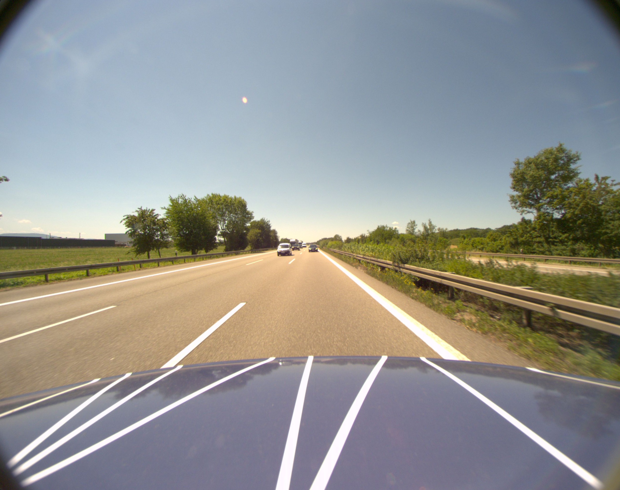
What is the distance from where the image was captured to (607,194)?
63.0 ft

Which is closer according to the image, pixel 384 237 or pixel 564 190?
pixel 564 190

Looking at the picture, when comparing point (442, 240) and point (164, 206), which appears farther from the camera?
point (442, 240)

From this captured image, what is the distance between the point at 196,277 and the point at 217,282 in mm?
2821

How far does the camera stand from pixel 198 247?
34.3m

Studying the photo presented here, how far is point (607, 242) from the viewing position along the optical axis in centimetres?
1925

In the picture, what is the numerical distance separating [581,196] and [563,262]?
6.43m

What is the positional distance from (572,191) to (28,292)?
38499 mm

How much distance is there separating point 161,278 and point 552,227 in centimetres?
3543

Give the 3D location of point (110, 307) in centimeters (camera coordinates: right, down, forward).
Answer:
(-580, 174, 629)

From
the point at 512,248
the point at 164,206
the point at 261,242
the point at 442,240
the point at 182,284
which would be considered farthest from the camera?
the point at 261,242

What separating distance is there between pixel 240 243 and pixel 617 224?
2168 inches

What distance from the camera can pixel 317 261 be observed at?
66.2 ft

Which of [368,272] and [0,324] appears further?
[368,272]

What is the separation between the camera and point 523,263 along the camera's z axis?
21124mm

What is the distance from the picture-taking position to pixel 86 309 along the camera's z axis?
6208 mm

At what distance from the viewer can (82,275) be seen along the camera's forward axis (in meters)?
14.5

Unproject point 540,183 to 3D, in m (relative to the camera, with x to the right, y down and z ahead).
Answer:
(24.06, -6.64, 22.80)

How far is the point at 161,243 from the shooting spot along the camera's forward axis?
27.9 metres

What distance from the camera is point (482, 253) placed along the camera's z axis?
93.3 feet

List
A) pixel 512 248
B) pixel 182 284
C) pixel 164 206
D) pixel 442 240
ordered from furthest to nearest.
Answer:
pixel 442 240 → pixel 164 206 → pixel 512 248 → pixel 182 284

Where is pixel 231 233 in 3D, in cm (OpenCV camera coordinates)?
(-1835, -311, 5021)

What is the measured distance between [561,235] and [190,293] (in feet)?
107
